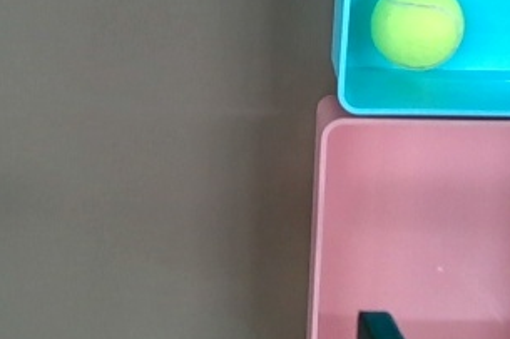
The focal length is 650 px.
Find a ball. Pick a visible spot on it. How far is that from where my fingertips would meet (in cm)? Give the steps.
Where the fingertips would meet: at (172, 324), depth: about 16.4 cm
Ball: at (418, 24), depth: about 46.3 cm
Forward = object depth - fingertip depth = 46.3 - 16.4 = 29.9 cm
Right of the fingertips: about 15.7 cm
Down from the fingertips: about -10.7 cm
Distance = sqrt(forward^2 + right^2 + down^2) = sqrt(29.9^2 + 15.7^2 + (-10.7)^2) = 35.4 cm
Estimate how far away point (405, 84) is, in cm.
48.8
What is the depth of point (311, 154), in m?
0.545
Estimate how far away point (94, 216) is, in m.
0.565
